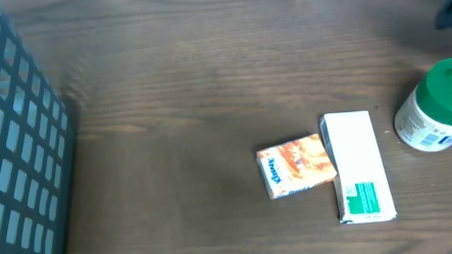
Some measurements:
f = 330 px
To set a cup down as far from the orange packet at (294, 162) as possible, which side of the image should it go on, right or left?
Answer: left
Suppose the planner mirrors the frame horizontally. Which side, left or right, holds the orange packet at (294, 162)?
Answer: left
